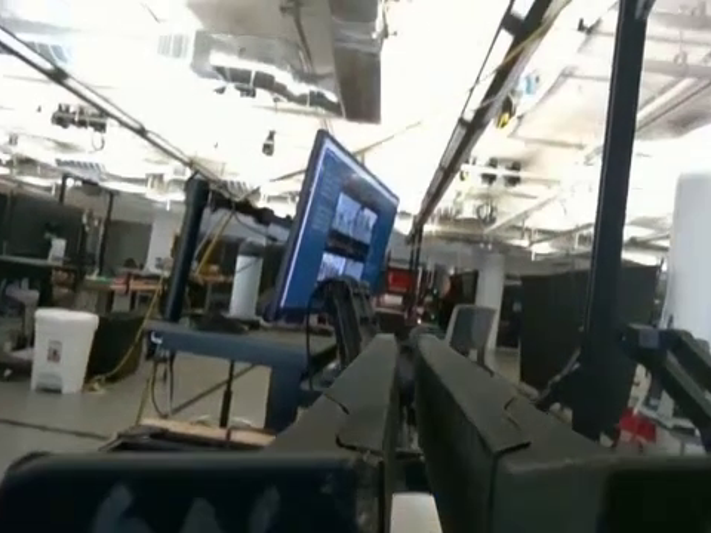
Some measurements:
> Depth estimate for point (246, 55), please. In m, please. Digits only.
3.68
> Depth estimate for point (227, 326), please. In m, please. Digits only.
1.39
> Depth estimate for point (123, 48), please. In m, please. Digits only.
3.71
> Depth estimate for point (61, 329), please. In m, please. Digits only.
4.10
